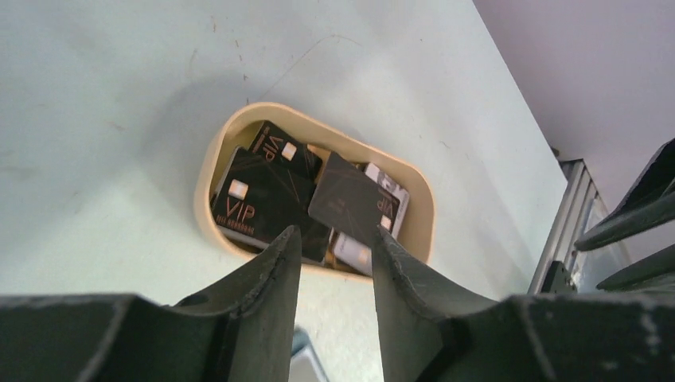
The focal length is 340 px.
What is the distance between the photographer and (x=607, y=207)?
62.7 cm

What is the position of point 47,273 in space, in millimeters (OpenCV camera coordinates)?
(-155, 43, 179)

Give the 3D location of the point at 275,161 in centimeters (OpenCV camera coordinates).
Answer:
(-4.5, -2.1, 24.1)

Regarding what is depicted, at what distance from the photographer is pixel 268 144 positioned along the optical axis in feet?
0.790

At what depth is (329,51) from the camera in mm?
304

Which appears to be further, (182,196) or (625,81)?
(625,81)

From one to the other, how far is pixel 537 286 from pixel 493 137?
208mm

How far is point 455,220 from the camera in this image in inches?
14.83

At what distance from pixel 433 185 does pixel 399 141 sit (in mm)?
62

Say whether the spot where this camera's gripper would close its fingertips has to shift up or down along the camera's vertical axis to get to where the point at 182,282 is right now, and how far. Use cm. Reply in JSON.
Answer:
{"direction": "down", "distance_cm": 3.9}

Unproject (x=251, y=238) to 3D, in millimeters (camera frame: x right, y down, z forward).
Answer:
(-56, 30, 220)

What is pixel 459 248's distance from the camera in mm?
375

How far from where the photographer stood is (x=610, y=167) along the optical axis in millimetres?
577

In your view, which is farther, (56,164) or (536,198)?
(536,198)

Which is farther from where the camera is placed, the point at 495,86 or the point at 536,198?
the point at 536,198

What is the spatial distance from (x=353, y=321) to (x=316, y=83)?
204 millimetres

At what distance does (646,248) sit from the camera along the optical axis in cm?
62.8

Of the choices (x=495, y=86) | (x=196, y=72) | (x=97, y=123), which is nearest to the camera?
(x=97, y=123)

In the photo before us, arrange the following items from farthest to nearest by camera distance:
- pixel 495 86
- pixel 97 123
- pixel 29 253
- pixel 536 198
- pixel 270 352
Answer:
pixel 536 198 → pixel 495 86 → pixel 97 123 → pixel 29 253 → pixel 270 352

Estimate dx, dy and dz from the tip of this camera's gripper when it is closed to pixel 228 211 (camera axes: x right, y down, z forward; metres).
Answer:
(-0.068, -0.006, 0.066)

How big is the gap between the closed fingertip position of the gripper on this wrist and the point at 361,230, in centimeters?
12.4

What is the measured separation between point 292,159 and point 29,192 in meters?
0.149

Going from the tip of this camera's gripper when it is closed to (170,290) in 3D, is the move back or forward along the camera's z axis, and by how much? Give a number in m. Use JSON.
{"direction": "forward", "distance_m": 0.062}

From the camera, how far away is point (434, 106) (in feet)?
1.238

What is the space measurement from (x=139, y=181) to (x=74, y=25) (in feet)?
0.318

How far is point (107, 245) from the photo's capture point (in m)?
0.195

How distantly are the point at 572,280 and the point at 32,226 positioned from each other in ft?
1.998
